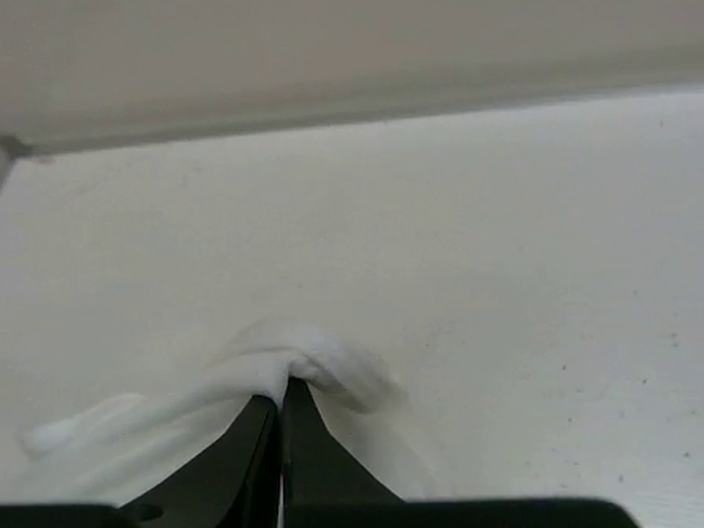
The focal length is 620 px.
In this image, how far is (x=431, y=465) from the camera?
0.442m

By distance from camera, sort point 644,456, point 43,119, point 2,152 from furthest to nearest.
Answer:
1. point 2,152
2. point 43,119
3. point 644,456

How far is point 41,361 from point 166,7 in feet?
1.226

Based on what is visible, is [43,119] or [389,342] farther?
[43,119]

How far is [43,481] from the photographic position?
1.707 ft

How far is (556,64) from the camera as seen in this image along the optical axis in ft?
1.973

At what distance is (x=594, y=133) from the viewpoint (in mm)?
572

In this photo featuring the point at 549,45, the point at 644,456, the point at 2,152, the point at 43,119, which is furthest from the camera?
the point at 2,152

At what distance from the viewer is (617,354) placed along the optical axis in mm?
453

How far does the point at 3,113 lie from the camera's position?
0.804 metres

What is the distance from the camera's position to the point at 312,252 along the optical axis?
58.3cm

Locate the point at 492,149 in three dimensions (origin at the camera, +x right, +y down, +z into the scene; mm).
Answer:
(128, -104, 593)

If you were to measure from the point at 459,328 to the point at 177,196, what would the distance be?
0.353 metres

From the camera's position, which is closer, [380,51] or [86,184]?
[380,51]

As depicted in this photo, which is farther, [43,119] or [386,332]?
[43,119]

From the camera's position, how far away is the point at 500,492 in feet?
1.377

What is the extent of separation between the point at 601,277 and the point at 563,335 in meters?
0.058

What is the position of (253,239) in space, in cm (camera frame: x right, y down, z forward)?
(-9.7, -2.4, 61.2)

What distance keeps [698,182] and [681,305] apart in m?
0.115

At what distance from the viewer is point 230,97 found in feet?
2.316

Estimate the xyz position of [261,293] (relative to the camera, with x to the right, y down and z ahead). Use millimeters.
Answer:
(-84, 27, 572)

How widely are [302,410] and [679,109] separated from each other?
0.551 metres

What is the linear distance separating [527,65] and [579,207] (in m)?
0.160
